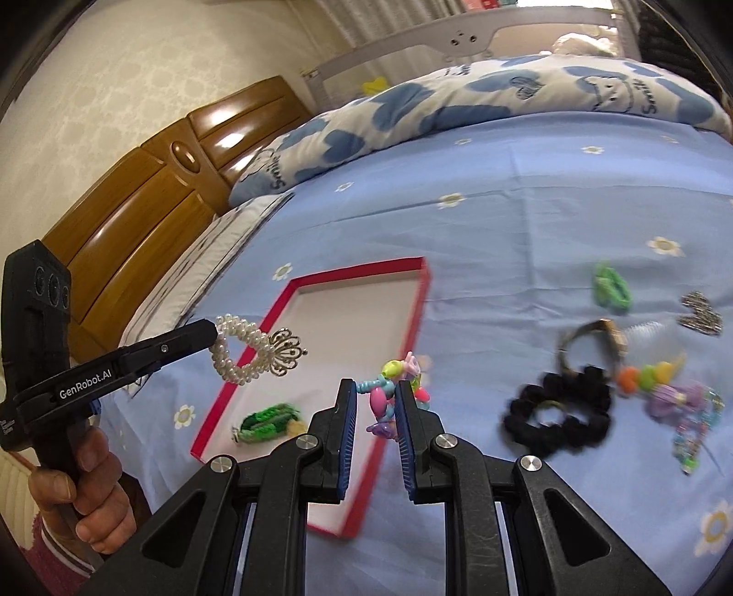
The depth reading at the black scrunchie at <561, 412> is 6 inches.
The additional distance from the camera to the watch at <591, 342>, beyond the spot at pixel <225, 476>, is 5 inches.
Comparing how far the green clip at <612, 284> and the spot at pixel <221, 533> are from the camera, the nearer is the spot at pixel <221, 533>.
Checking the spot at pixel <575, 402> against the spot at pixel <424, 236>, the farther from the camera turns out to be the spot at pixel <424, 236>.
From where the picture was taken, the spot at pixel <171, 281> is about 27 inches away.
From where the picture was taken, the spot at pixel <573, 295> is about 9 inches away.
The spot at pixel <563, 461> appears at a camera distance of 5 inches.
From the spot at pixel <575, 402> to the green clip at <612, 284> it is 5 inches.
